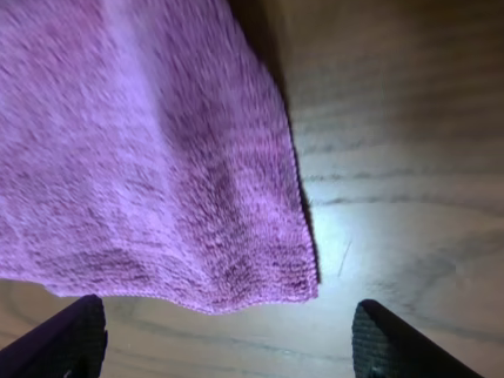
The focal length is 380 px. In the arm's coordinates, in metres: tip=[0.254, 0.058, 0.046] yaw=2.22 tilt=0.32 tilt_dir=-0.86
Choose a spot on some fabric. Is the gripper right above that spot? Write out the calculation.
Fabric: pixel (74, 164)
Where the gripper would land: (274, 220)
Error right in the picture ≈ -0.094 m
Error up in the picture ≈ 0.007 m
Picture right, in the arm's axes = (cos(yaw), sin(yaw)) = (cos(2.22), sin(2.22)) = (-0.605, 0.797)
Picture up, in the arm's axes = (-sin(yaw), cos(yaw)) = (-0.797, -0.605)
Move = error right · picture right + error up · picture up = -0.094 · (-0.605, 0.797) + 0.007 · (-0.797, -0.605) = (0.051, -0.079) m
New position = tip + move = (0.254, 0.058) + (0.051, -0.079) = (0.305, -0.021) m
Distance to move = √(0.051² + (-0.079)²) = 0.094 m
Lined up (within 0.02 m)? 0.094 ≥ 0.02, so no
